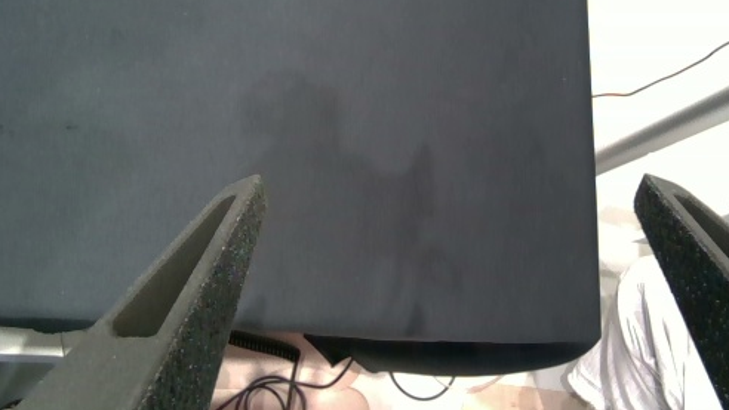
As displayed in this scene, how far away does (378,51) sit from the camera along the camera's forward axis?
349 mm

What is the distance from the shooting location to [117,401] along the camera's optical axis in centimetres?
7.0

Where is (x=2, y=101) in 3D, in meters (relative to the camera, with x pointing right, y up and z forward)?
(-0.205, 0.059, 0.291)

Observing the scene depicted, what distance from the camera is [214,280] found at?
0.311ft

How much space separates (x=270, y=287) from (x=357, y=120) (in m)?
0.126

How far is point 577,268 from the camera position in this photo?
1.133 feet

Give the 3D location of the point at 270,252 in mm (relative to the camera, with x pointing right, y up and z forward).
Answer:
(-57, -29, 304)

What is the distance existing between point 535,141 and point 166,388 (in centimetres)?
33.6

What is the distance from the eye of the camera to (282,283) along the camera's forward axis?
30.1 cm

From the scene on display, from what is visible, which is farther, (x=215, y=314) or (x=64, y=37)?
(x=64, y=37)

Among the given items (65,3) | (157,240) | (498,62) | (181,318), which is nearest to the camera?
(181,318)

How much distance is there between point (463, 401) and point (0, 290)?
98.8 cm

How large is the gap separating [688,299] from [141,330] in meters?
0.107

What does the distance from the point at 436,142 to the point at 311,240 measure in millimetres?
113

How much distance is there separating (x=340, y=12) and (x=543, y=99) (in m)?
0.168

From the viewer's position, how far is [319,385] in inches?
40.06

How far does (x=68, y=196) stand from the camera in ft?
0.941

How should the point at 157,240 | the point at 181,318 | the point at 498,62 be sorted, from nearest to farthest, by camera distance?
1. the point at 181,318
2. the point at 157,240
3. the point at 498,62

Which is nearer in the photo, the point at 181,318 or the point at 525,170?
the point at 181,318

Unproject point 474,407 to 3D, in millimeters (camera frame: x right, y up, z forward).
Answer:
(253, -465, 1074)

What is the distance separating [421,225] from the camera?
328 mm

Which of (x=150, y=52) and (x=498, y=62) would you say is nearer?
(x=150, y=52)

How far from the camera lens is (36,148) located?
28.9 cm
